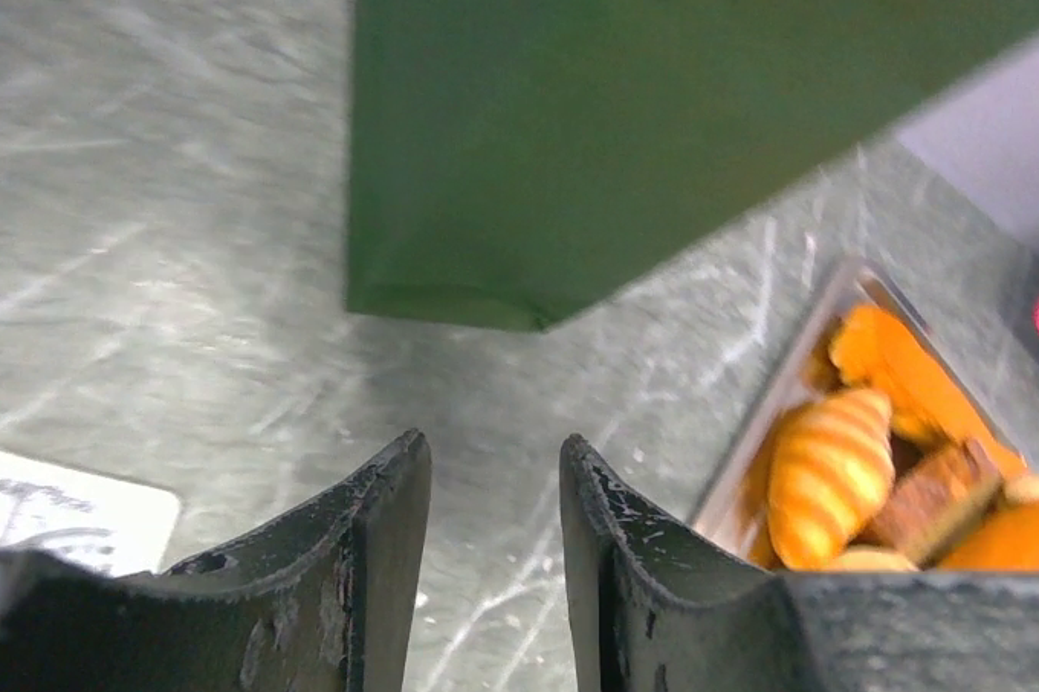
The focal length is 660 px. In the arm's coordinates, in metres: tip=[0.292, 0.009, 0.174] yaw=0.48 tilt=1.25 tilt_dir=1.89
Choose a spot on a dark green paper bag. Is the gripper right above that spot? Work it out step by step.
Dark green paper bag: at (576, 126)
Going straight down, the gripper lands at: (338, 513)
Gap right in the image ≈ 0.016 m
Gap up in the image ≈ 0.085 m
Image right, in the arm's axes = (cos(yaw), sin(yaw)) = (cos(0.48), sin(0.48)) = (0.887, 0.462)
Image up, in the arm's axes = (-sin(yaw), cos(yaw)) = (-0.462, 0.887)
Move = gap right × image right + gap up × image up = 0.016 × (0.887, 0.462) + 0.085 × (-0.462, 0.887) = (-0.025, 0.083) m
Goal = tip + move = (0.292, 0.009) + (-0.025, 0.083) = (0.267, 0.092) m
Distance to move = √((-0.025)² + 0.083²) = 0.087 m
Lined up (within 0.02 m)? 0.087 ≥ 0.02, so no
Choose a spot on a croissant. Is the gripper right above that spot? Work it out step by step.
Croissant: at (833, 466)
Going straight down, the gripper lands at: (338, 513)
Gap right in the image ≈ 0.272 m
Gap up in the image ≈ 0.040 m
Image right, in the arm's axes = (cos(yaw), sin(yaw)) = (cos(0.48), sin(0.48)) = (0.887, 0.462)
Image up, in the arm's axes = (-sin(yaw), cos(yaw)) = (-0.462, 0.887)
Move = gap right × image right + gap up × image up = 0.272 × (0.887, 0.462) + 0.040 × (-0.462, 0.887) = (0.223, 0.161) m
Goal = tip + move = (0.292, 0.009) + (0.223, 0.161) = (0.515, 0.170) m
Distance to move = √(0.223² + 0.161²) = 0.275 m
Lined up (within 0.02 m)? 0.275 ≥ 0.02, so no
